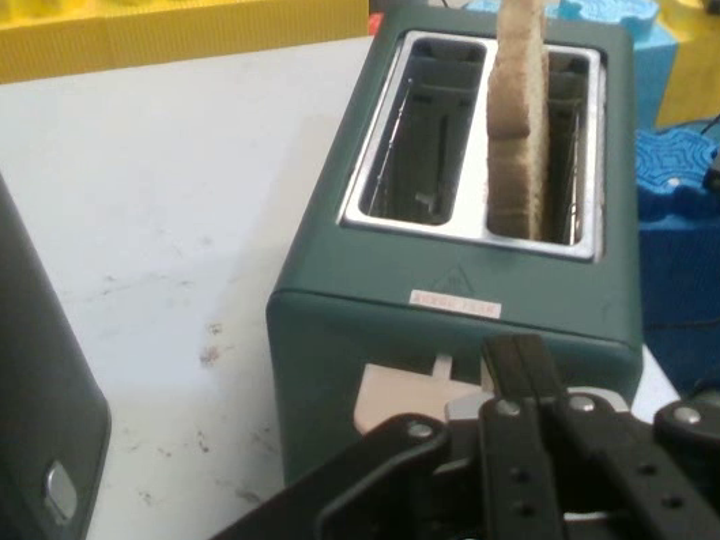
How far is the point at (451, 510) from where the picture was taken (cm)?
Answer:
Maybe 14.0 cm.
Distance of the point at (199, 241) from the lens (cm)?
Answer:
Roughly 52.6 cm.
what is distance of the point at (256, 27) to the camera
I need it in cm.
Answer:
About 94.7 cm from the camera.
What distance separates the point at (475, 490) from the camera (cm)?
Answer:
Its depth is about 14.2 cm.
